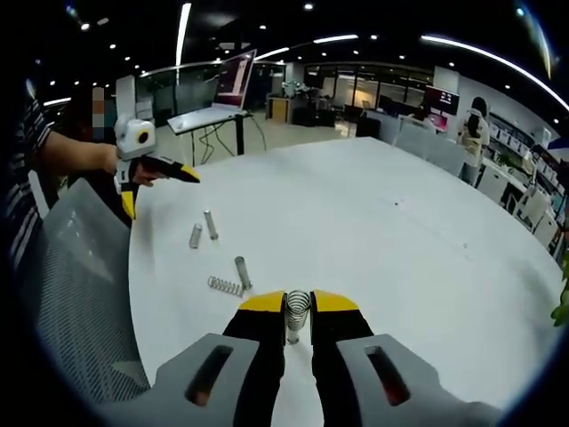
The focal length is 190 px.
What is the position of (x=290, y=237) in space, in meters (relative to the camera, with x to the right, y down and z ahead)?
(-0.003, 0.045, 0.324)

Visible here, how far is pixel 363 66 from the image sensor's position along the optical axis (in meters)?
3.638

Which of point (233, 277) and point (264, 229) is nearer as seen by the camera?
point (233, 277)

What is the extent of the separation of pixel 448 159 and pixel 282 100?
14.948 feet

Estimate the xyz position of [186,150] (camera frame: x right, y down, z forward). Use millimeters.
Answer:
(-1792, -1024, 2729)

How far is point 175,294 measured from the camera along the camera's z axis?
0.211 meters

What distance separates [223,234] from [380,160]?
2.200ft

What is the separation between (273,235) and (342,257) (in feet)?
0.406

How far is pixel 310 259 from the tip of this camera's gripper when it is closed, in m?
0.162

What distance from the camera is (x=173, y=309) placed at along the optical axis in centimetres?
19.2

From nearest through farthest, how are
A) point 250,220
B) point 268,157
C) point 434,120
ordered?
1. point 250,220
2. point 268,157
3. point 434,120

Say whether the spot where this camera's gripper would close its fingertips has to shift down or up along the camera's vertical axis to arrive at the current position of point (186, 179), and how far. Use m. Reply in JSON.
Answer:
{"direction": "up", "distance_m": 0.124}

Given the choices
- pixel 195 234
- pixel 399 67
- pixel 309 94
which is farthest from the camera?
pixel 309 94

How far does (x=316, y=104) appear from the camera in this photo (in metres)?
4.422

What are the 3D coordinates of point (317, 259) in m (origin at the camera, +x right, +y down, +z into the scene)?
(0.041, 0.075, 0.285)

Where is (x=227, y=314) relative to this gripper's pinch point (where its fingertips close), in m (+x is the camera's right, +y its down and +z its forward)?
(-0.085, 0.068, 0.075)

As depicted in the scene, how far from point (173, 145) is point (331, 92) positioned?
4247 mm

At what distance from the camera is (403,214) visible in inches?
15.41

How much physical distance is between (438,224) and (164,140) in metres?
4.539

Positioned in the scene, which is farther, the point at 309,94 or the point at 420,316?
the point at 309,94

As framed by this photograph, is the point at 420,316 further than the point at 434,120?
No

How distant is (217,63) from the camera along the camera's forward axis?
3630mm

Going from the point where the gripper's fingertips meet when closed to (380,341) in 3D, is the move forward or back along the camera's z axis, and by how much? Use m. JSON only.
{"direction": "back", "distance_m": 0.074}

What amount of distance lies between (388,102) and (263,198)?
466.7 cm

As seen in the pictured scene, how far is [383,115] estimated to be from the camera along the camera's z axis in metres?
3.442

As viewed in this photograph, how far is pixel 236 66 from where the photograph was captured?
56.3 centimetres

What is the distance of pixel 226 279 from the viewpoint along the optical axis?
244 millimetres
